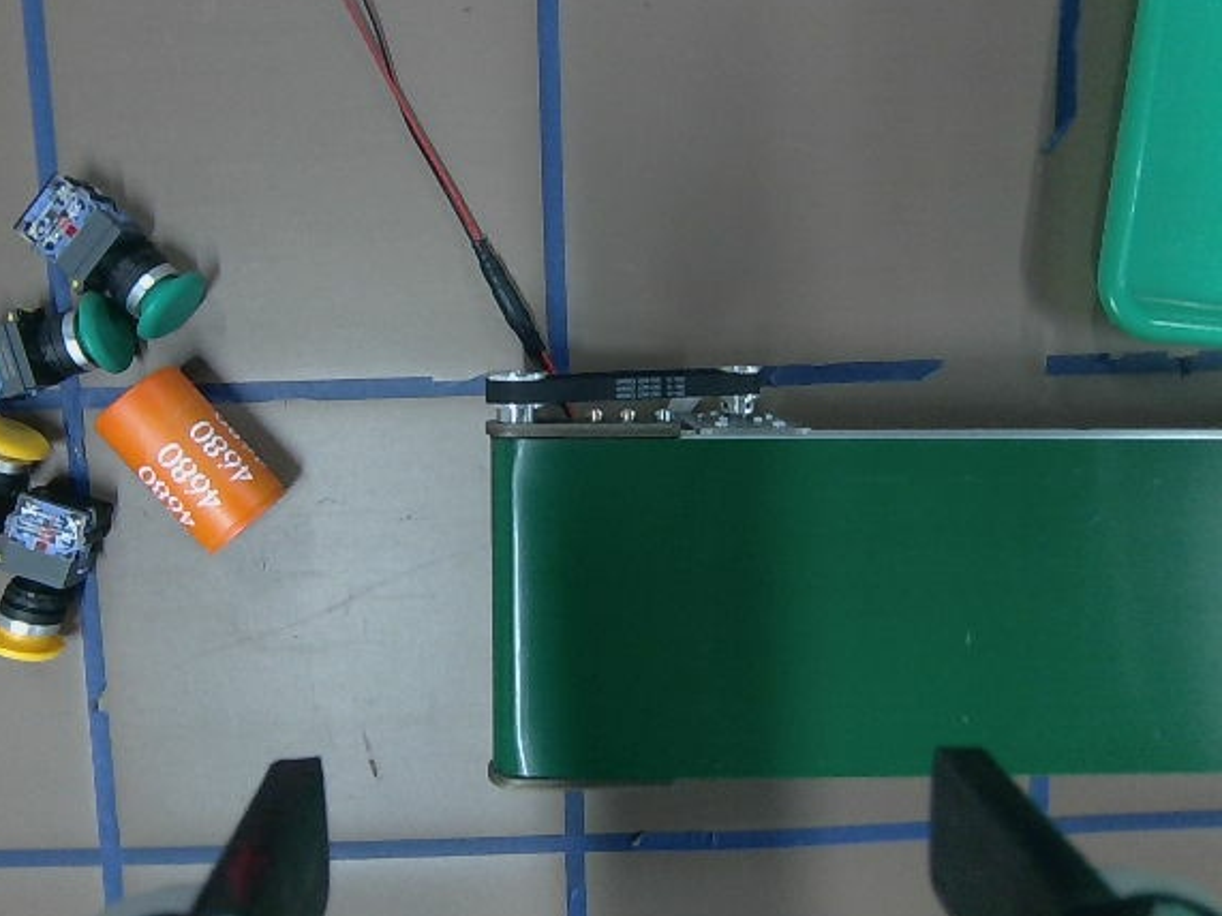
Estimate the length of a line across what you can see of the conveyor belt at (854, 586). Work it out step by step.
True size: about 15.0 cm
Edges: (854, 433), (854, 775)
Size in the image = 775 - 433 = 342 px
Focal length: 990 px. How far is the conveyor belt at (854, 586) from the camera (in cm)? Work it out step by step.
Distance from the camera = focal length * true size / size in the image = 990 * 15.0 / 342 = 43.4 cm
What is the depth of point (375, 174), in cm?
48.0
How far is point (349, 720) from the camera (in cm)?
50.5
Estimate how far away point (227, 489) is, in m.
0.463
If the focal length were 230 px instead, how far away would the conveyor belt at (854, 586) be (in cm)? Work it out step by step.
Distance from the camera = focal length * true size / size in the image = 230 * 15.0 / 342 = 10.1 cm
